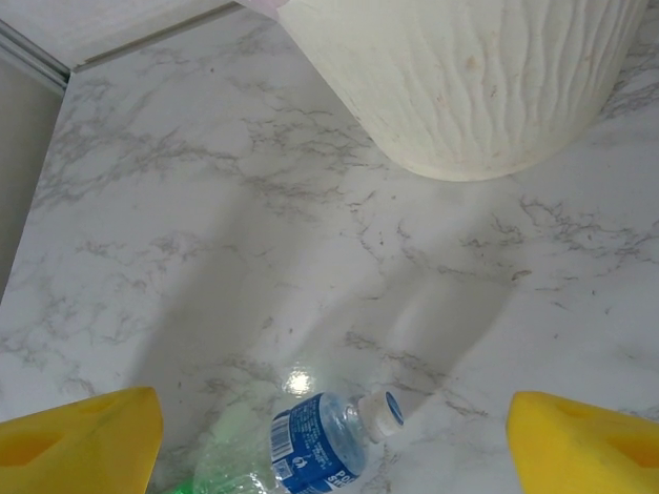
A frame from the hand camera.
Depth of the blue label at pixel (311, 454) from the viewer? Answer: 0.27 m
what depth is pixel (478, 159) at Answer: 0.31 m
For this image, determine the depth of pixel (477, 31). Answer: 0.19 m
